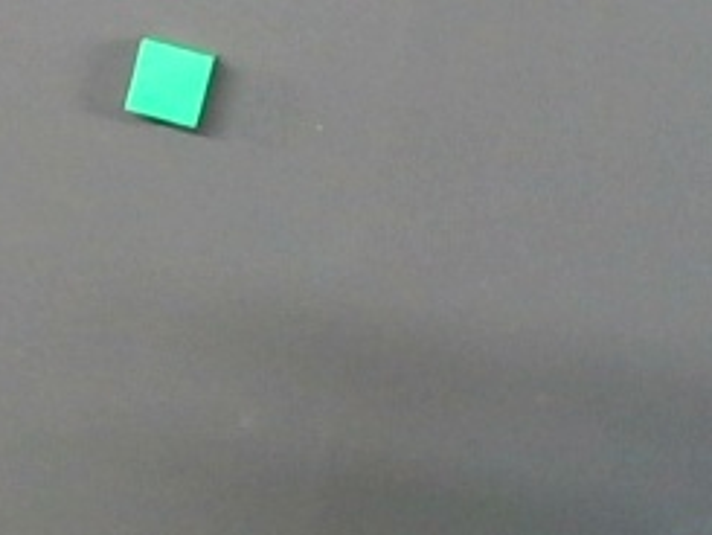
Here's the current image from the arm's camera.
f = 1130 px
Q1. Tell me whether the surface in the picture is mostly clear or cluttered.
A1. Mostly clear

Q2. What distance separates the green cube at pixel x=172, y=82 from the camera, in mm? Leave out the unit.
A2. 536

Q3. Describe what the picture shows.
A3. A single bright green block sits near the upper left of a plain grey surface.

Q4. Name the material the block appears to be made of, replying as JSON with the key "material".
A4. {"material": "plastic"}

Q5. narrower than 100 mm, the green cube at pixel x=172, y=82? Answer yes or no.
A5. Yes

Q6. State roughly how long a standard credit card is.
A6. A standard credit card is about 8.6 centimetres long.

